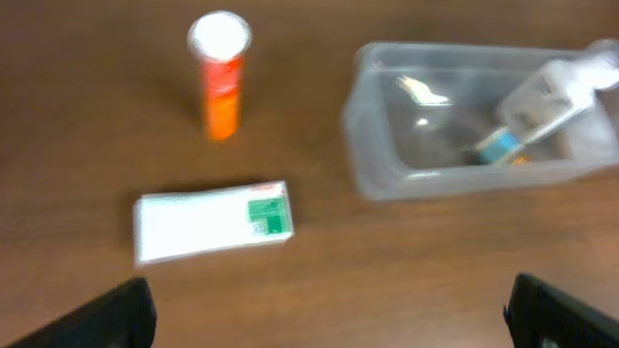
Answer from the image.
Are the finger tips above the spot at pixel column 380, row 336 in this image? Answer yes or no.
Yes
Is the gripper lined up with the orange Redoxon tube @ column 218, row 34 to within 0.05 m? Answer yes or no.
No
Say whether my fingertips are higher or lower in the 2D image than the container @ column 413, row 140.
Lower
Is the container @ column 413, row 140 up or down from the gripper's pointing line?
down
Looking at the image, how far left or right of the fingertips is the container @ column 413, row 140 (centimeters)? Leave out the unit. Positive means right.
+9
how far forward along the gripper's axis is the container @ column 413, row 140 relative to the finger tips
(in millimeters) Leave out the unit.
325
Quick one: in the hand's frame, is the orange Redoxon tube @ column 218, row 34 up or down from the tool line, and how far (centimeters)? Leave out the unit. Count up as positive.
+4
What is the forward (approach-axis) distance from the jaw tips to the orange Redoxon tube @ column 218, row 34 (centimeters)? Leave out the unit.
19
